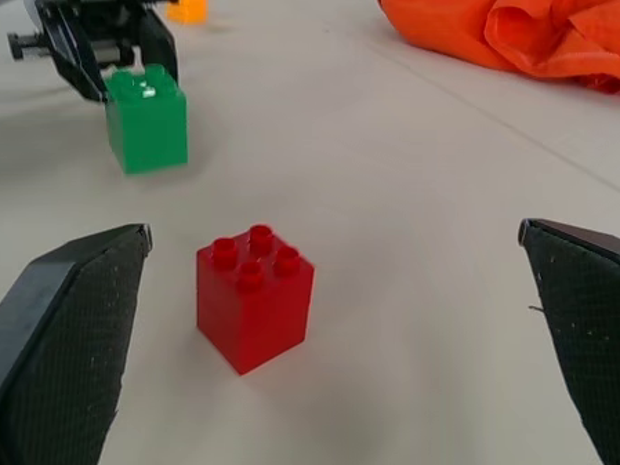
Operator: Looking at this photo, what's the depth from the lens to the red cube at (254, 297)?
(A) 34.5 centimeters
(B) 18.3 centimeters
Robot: B
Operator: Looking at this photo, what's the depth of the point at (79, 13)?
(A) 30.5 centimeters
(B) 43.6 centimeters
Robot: A
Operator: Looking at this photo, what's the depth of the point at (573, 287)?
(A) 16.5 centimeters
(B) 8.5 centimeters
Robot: B
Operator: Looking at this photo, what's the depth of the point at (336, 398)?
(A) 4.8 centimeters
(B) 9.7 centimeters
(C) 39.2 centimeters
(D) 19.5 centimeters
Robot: D
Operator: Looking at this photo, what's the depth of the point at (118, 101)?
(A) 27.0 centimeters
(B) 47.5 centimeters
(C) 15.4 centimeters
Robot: A
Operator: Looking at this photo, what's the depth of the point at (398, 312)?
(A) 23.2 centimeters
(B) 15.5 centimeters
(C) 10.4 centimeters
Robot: A
